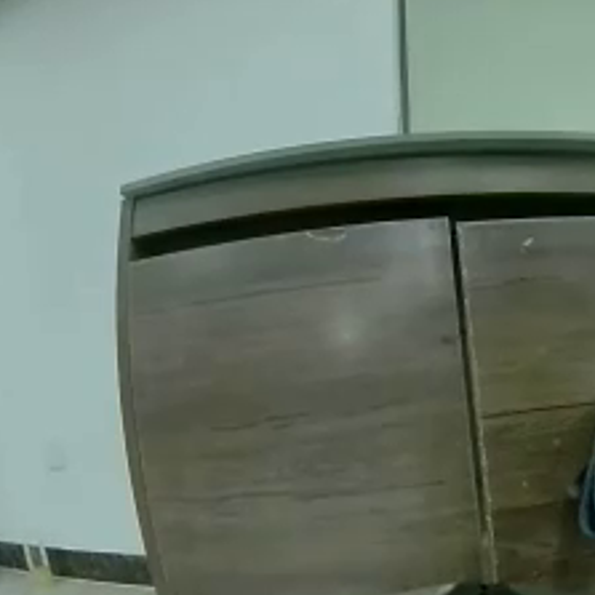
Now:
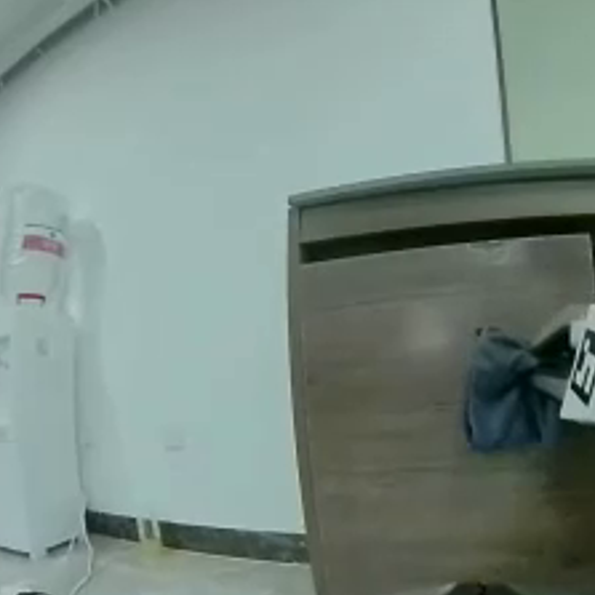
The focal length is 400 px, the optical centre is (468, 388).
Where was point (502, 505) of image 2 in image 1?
[359, 530]
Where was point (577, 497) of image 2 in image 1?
[446, 517]
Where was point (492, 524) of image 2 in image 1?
[347, 552]
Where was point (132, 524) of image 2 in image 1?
[20, 551]
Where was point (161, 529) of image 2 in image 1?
[49, 556]
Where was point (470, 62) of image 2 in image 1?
[369, 47]
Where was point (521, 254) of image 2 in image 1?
[370, 241]
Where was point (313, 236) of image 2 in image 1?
[147, 228]
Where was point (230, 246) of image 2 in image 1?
[109, 243]
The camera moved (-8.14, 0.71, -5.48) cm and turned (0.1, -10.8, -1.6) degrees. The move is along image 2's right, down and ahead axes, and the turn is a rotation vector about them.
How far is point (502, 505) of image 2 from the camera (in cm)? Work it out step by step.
Same point in image 1: (359, 530)
Lens distortion: too large to triangulate
Estimated depth ≈ 45.2 cm
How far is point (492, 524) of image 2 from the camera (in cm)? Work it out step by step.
Same point in image 1: (347, 552)
Lens distortion: too large to triangulate
Estimated depth ≈ 45.4 cm
